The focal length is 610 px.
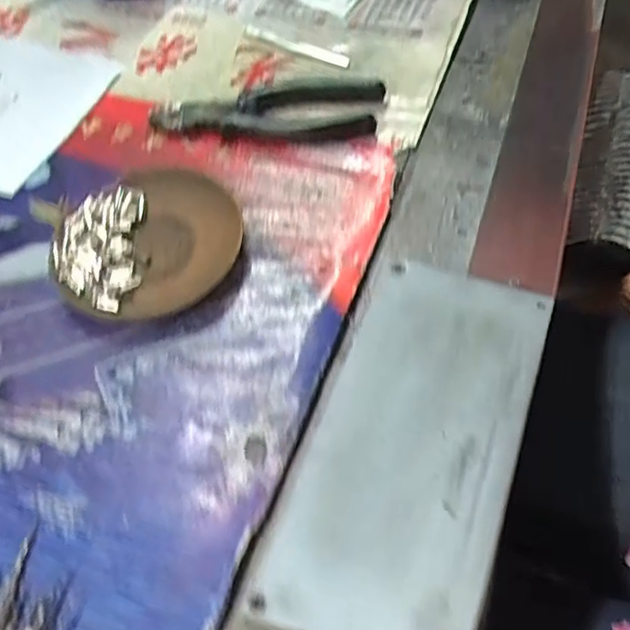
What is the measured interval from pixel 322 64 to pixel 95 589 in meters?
0.38

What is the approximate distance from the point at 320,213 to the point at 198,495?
0.19 m

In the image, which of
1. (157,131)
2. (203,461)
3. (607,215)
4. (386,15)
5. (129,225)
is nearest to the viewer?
(203,461)

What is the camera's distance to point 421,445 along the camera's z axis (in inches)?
11.61

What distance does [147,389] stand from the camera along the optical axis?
331 millimetres

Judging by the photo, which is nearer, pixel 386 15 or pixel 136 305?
pixel 136 305

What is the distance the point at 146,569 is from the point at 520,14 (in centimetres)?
48.8

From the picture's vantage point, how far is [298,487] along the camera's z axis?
0.954 ft

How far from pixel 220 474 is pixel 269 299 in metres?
0.10

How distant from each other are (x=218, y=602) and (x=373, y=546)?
72 mm

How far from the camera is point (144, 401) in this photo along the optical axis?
1.072 ft

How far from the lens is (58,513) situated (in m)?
0.30

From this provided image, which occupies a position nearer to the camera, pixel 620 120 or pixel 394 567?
pixel 394 567

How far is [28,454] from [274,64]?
1.104 feet

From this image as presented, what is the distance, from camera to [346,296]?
0.35 metres

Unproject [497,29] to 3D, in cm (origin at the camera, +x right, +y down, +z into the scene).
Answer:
(14.2, -22.2, 47.6)

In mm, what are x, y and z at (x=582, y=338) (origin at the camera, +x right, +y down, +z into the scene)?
(195, 17, 446)

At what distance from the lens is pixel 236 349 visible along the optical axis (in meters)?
0.34

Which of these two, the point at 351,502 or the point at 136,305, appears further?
the point at 136,305

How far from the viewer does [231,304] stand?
35.6cm

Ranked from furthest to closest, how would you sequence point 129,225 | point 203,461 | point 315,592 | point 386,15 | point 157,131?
point 386,15
point 157,131
point 129,225
point 203,461
point 315,592

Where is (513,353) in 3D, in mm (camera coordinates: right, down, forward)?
(103, 20, 316)

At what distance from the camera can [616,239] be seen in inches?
39.71
